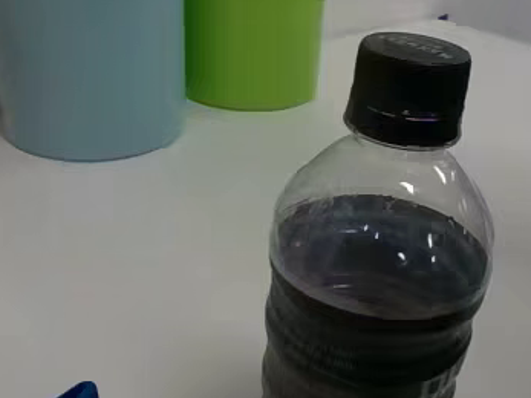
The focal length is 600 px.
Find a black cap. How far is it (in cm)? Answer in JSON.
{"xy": [395, 88], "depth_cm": 14.8}
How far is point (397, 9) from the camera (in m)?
0.905
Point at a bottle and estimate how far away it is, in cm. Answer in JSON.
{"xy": [380, 268], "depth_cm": 16.1}
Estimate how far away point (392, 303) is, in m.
0.161
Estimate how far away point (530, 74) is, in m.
0.773
